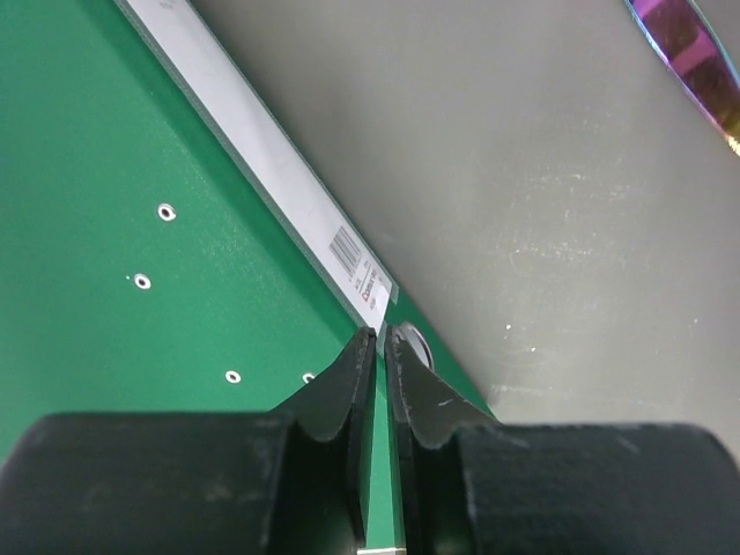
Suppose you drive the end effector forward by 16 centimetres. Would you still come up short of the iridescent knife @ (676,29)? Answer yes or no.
No
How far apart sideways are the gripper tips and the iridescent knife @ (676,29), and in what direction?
Right 123 millimetres
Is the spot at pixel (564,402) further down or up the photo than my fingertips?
Down
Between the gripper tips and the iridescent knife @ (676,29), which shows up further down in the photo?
The gripper tips
